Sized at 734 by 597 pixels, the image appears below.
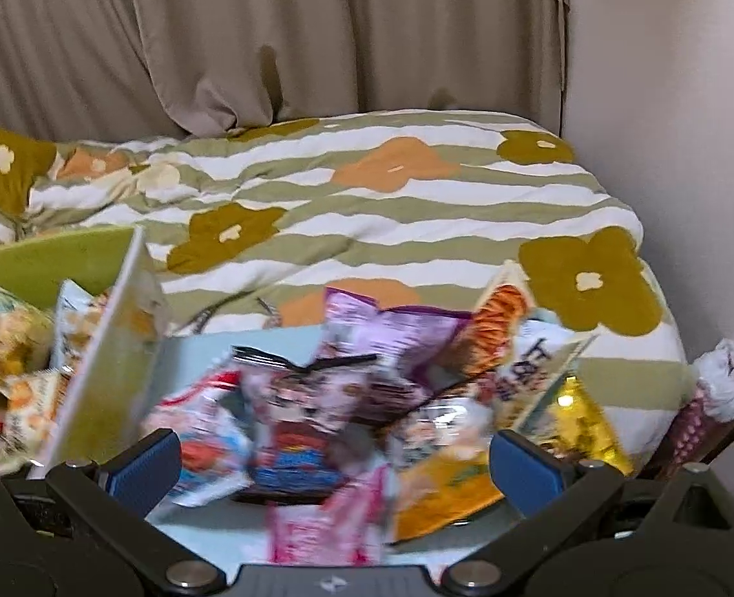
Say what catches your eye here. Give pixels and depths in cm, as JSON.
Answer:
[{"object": "quilt", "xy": [389, 200], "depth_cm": 98.5}, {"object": "curtain", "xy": [228, 19], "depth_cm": 115.7}, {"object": "snack bags", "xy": [299, 414], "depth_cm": 32.6}]

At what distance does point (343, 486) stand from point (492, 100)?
139.8 cm

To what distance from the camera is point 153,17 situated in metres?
1.074

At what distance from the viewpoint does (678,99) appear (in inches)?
31.76

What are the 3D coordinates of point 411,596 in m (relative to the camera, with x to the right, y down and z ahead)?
(0.006, 0.037, 0.051)

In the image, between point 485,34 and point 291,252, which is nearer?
point 291,252

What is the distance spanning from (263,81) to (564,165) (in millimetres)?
874

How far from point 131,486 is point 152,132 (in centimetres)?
160.6

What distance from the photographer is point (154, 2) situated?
1.050m

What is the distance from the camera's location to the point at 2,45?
1.083m

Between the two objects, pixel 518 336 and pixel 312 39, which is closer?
pixel 518 336

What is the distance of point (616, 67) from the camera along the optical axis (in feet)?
3.337

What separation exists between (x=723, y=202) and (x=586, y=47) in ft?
2.157

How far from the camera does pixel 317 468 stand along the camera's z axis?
1.050 ft

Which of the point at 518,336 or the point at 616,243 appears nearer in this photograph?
the point at 518,336

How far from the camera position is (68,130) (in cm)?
136.6

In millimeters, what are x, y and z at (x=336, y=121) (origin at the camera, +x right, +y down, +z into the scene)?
(-79, -501, 1303)

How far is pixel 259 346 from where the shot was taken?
47.8 centimetres
